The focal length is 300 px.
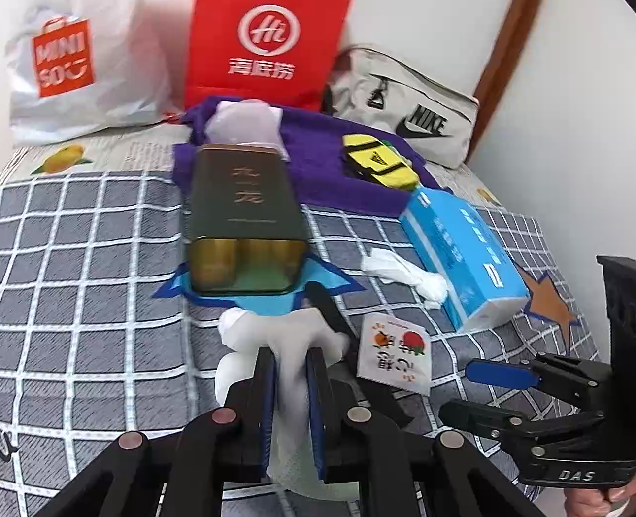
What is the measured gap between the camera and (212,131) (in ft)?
1.053

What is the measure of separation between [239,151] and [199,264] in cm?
11.4

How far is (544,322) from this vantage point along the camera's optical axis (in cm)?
32.2

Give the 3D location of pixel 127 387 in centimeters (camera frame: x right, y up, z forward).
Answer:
(-11.4, -7.7, 14.4)

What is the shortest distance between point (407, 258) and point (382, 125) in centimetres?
29.2

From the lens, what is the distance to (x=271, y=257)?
0.200 m

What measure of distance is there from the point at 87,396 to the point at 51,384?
0.095 feet

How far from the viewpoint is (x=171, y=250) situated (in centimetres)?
22.5

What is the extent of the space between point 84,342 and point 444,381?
0.276m

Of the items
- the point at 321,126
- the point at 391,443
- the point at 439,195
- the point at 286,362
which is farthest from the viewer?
the point at 321,126

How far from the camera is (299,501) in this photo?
0.131 metres

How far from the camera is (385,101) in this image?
18.70 inches

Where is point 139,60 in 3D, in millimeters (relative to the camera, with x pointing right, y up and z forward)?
(-214, 257, 273)

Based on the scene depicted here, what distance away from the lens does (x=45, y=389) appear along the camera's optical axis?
4.64 inches

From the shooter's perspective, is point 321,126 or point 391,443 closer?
point 391,443

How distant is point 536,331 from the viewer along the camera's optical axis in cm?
29.7

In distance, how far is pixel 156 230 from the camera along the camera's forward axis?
232mm

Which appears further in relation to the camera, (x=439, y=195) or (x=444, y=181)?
(x=444, y=181)

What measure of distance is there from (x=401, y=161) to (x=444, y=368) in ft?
0.867

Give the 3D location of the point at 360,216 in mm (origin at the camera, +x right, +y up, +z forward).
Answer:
(48, 47, 340)

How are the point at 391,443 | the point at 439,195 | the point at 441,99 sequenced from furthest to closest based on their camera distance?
the point at 441,99 > the point at 439,195 > the point at 391,443

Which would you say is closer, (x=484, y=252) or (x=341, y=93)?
(x=484, y=252)

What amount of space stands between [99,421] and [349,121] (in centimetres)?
50.6
